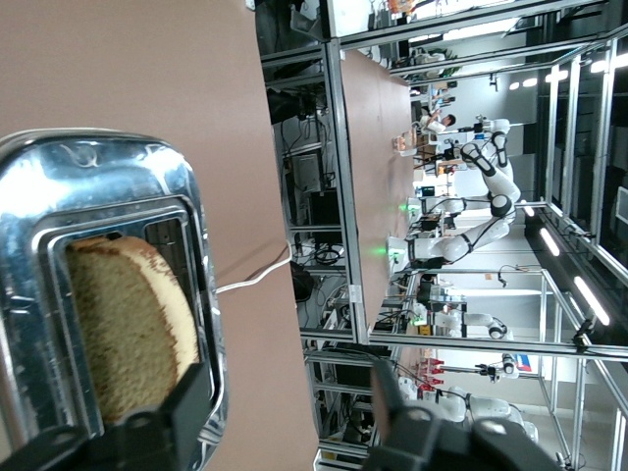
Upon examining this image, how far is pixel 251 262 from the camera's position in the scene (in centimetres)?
70.0

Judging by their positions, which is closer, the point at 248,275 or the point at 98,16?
the point at 98,16

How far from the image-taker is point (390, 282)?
2153 mm

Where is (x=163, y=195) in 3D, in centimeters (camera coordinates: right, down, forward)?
(-9.9, -2.7, 24.5)

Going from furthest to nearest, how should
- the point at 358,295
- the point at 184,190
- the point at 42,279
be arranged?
the point at 358,295
the point at 184,190
the point at 42,279

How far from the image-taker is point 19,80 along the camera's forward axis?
0.328m

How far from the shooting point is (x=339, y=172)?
1415mm

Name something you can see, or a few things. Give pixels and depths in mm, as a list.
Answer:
- bread (129, 329): 197 mm

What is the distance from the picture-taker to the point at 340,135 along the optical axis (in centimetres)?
136.4

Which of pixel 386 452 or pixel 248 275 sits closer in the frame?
pixel 386 452

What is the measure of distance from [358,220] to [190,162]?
101.7cm

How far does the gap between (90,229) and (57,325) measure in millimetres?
49

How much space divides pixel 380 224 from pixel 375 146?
377 millimetres

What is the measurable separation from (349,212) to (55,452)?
138.8 centimetres

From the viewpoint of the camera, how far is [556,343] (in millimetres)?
1406

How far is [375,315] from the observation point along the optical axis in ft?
5.783

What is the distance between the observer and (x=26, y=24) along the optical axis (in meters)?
0.335

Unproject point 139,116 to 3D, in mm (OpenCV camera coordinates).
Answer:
(-212, -145, 454)
